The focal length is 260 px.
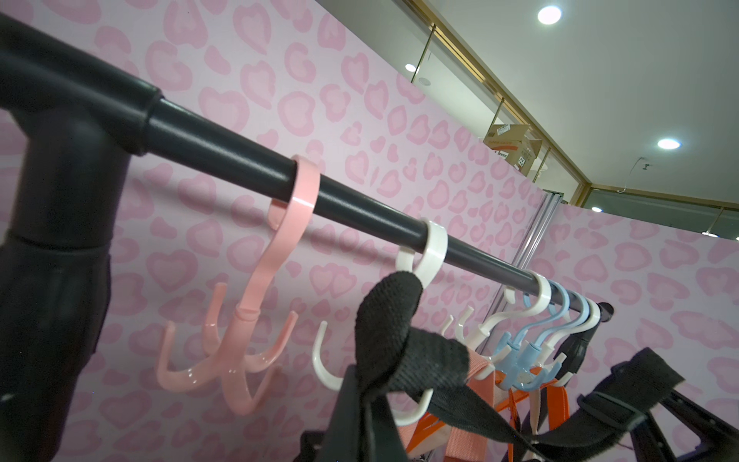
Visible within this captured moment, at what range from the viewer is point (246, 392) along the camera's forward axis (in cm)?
13.3

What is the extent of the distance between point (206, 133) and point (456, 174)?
25.63 inches

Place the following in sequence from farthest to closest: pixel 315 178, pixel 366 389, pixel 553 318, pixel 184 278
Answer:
pixel 184 278
pixel 553 318
pixel 315 178
pixel 366 389

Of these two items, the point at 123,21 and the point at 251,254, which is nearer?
the point at 123,21

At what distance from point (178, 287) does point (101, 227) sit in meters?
0.45

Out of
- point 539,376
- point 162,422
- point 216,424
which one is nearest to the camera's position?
point 539,376

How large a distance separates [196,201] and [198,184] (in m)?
0.03

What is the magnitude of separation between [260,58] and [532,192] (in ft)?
2.66

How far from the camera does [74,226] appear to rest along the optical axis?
3.27 inches

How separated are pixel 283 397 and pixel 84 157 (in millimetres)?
672

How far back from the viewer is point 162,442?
514mm

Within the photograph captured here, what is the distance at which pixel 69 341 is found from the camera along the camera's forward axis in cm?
8.9

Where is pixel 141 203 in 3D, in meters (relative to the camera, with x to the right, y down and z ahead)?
(-0.342, -0.040, 0.401)

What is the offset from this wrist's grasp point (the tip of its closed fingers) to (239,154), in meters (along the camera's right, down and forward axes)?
(-0.049, -0.079, 0.009)

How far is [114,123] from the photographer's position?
3.20 inches

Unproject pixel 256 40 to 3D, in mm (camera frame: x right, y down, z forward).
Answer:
(-164, -279, 405)

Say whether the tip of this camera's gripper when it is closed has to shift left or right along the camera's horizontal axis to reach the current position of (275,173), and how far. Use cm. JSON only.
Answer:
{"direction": "left", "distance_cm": 3.8}

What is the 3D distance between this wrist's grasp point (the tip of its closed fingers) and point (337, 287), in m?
0.52

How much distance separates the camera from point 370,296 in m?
0.10

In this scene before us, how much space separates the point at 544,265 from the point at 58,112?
0.98m

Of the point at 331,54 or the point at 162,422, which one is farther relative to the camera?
the point at 162,422

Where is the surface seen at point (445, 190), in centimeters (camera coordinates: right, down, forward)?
(21.5, -9.6, 66.5)

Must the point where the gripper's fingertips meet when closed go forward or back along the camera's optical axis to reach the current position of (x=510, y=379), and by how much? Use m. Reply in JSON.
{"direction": "forward", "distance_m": 0.223}

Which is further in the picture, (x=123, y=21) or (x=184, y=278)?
(x=184, y=278)

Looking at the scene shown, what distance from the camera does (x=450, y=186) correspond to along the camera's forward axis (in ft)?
2.19

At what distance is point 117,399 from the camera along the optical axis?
1.505ft

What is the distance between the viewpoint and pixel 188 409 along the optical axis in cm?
52.1
